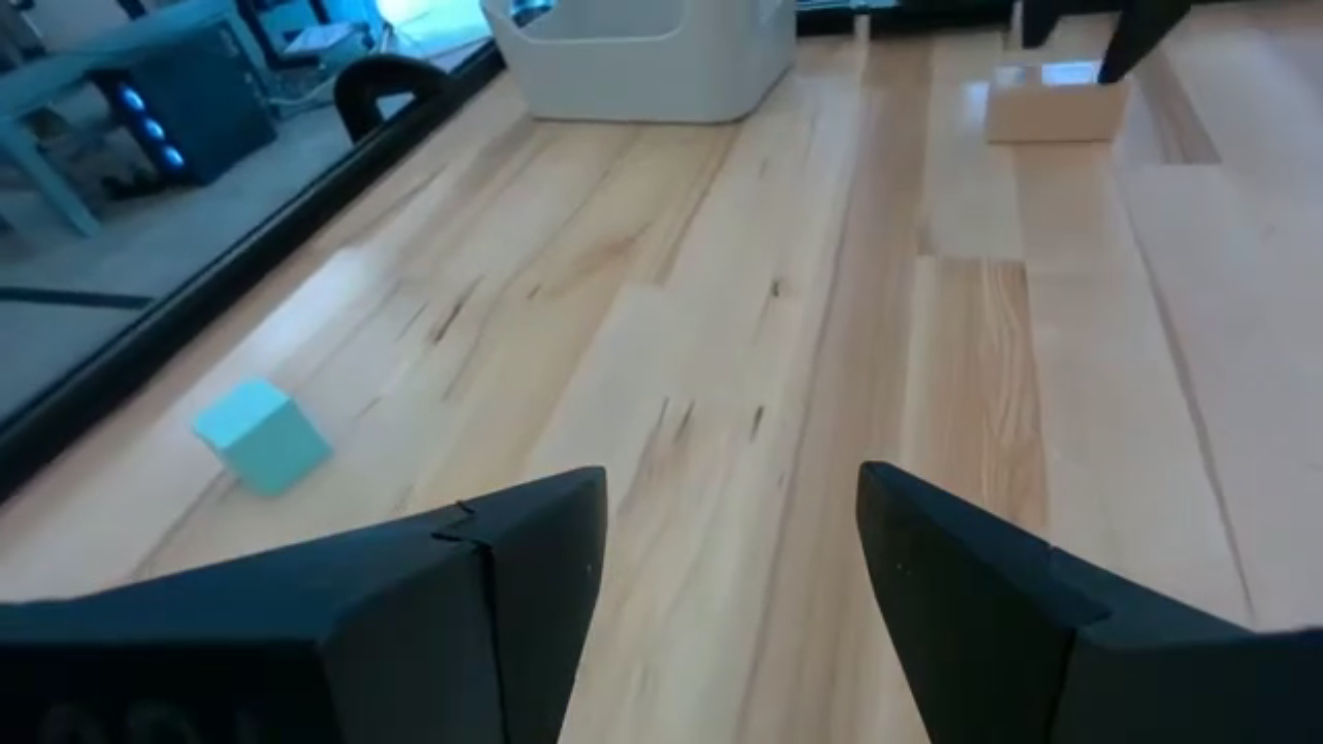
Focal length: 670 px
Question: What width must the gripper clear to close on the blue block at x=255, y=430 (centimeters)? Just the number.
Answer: 4.2

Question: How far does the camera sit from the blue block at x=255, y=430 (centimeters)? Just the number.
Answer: 24.7

